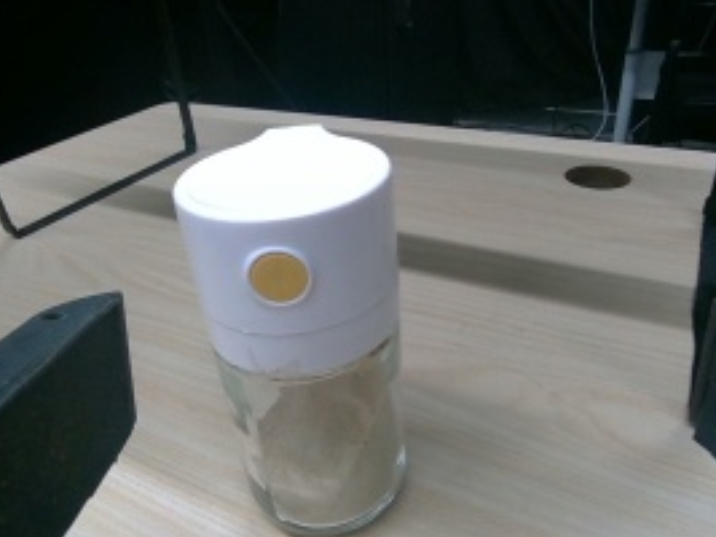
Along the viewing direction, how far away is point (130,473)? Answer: It's 25.1 cm away.
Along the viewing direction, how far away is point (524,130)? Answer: It's 231.4 cm away.
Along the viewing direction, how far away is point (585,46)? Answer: It's 206.4 cm away.
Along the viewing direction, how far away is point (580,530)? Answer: It's 22.1 cm away.
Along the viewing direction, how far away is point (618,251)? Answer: It's 39.4 cm away.
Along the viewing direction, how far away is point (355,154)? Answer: It's 18.1 cm away.
